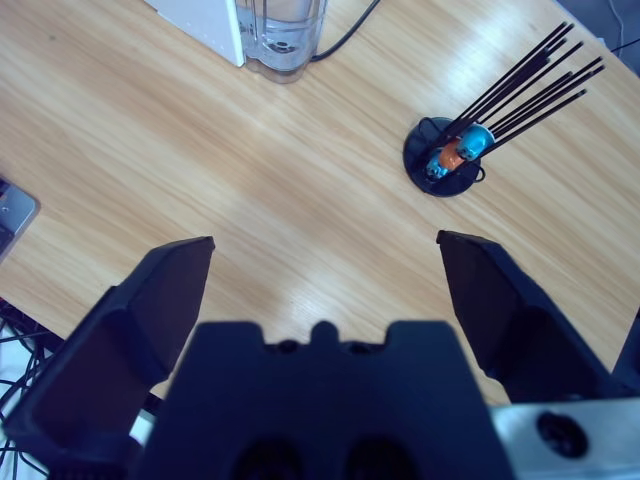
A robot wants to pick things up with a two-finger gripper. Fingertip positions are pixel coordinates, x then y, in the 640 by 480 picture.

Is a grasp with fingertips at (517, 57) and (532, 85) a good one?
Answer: Yes

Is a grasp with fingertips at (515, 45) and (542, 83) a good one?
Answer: Yes

